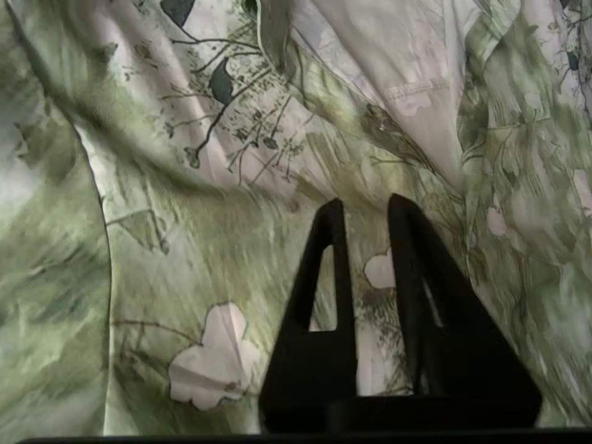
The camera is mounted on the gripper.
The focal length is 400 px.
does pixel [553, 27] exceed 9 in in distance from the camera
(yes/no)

yes

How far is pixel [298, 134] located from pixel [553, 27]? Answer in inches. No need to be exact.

12 in

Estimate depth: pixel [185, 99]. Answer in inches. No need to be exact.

8 in

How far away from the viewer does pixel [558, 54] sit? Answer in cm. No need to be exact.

35 cm

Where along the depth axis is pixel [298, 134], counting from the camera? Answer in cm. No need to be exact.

23 cm

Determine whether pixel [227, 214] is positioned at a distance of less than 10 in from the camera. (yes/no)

yes

